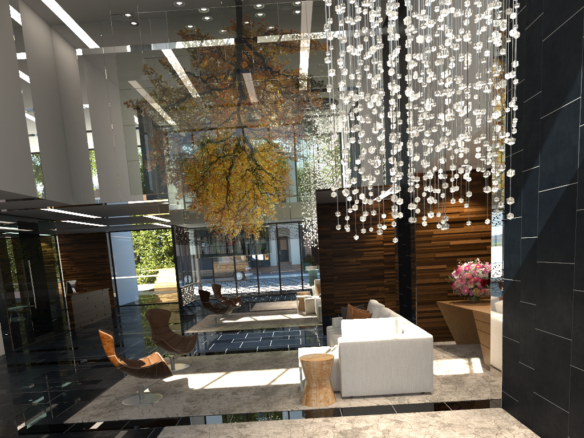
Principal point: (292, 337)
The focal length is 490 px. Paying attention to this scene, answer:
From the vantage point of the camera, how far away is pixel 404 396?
18.1ft

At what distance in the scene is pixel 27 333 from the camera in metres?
10.7

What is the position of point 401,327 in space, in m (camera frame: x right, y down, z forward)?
(1.26, -0.12, 5.63)

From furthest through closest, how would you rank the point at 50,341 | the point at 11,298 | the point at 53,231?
the point at 53,231 > the point at 50,341 > the point at 11,298

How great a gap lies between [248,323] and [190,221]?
230 cm

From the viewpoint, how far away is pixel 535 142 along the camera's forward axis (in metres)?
3.97

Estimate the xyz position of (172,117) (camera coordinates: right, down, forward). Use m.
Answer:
(-2.00, -3.67, 8.23)

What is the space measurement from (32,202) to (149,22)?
384 cm

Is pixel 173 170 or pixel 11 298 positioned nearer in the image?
pixel 173 170

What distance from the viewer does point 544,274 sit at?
3938mm

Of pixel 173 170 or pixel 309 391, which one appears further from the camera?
pixel 173 170

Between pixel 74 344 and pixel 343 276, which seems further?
pixel 343 276

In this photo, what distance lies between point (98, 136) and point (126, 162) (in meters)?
0.69

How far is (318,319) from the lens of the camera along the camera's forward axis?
9729 mm

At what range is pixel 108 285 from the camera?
18.4 m

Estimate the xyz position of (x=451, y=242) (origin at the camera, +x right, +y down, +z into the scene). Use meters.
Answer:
(2.62, -1.55, 8.09)

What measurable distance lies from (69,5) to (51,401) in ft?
22.0

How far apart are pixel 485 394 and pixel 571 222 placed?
2369 mm

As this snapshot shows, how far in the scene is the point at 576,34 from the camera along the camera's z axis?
3331mm

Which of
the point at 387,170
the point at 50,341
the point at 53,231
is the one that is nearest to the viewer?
the point at 387,170

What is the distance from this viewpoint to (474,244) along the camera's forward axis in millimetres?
8115

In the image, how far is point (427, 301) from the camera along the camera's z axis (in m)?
8.25

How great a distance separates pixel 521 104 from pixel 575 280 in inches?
66.9
